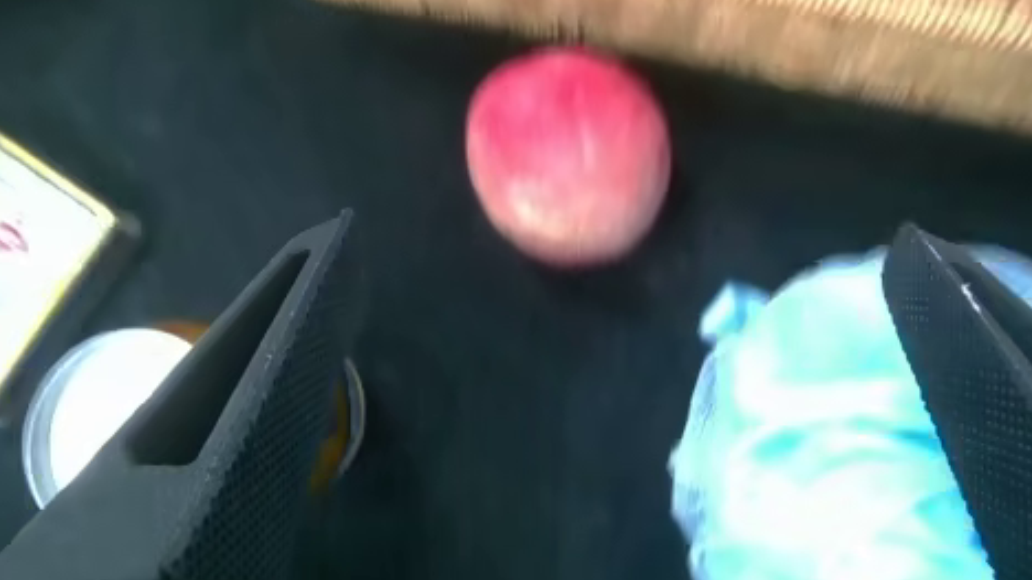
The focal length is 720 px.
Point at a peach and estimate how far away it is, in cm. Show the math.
Position in the image: (570, 155)
Edges: (567, 47), (567, 267)
Apparent span = 267 - 47 = 220 px
Actual span ≈ 7.1 cm
Distance from the camera = focal length * actual span / apparent span = 720 * 7.1 / 220 = 23.2 cm
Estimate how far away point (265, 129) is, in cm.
28.6
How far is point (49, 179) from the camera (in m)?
0.272
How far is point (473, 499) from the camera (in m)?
0.268
